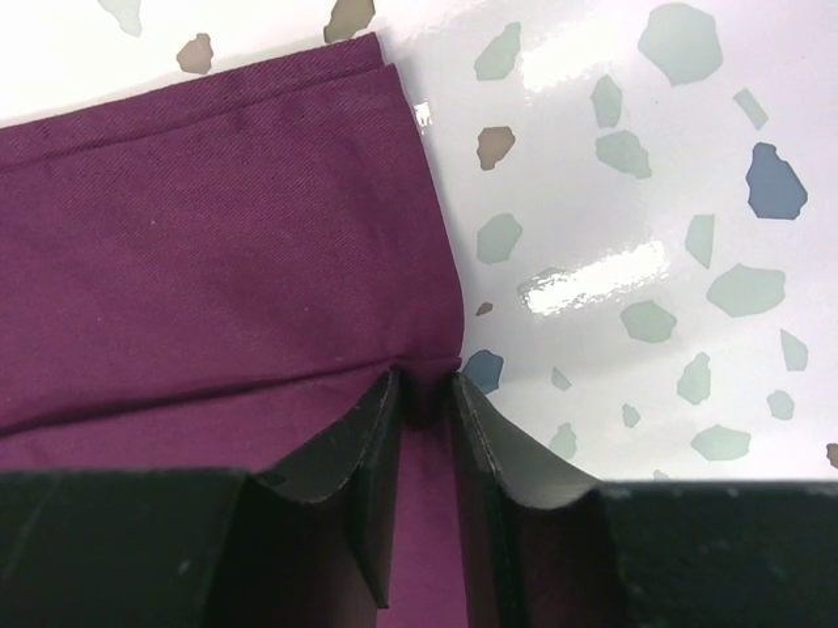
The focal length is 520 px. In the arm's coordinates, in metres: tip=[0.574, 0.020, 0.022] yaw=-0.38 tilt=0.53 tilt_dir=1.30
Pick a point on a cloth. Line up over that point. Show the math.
Cloth: at (225, 254)
Spot straight below the gripper: (424, 382)
Gap right in the image ~ -0.054 m
Gap up in the image ~ 0.038 m
Image right, in the arm's axes = (cos(yaw), sin(yaw)) = (cos(-0.38), sin(-0.38)) = (0.929, -0.371)
Image up, in the arm's axes = (-sin(yaw), cos(yaw)) = (0.371, 0.929)
Move = gap right * image right + gap up * image up = -0.054 * (0.929, -0.371) + 0.038 * (0.371, 0.929) = (-0.036, 0.055) m
Target = tip + move = (0.574, 0.020) + (-0.036, 0.055) = (0.538, 0.075) m
Length of the move = sqrt((-0.036)**2 + 0.055**2) = 0.066 m
Lined up before moving (within 0.02 m)? 0.066 >= 0.02, so no
